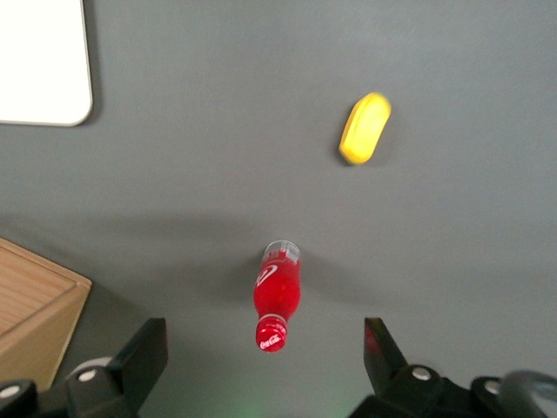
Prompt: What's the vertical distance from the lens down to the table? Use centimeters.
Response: ~44.3 cm

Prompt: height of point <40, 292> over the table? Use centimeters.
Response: ~6.4 cm

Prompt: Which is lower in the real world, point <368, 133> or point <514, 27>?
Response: point <514, 27>

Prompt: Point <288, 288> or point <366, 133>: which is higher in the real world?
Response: point <288, 288>

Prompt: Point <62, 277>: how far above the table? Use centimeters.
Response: ~2.3 cm

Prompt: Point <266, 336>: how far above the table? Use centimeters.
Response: ~18.9 cm

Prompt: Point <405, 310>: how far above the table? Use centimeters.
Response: ~0.0 cm

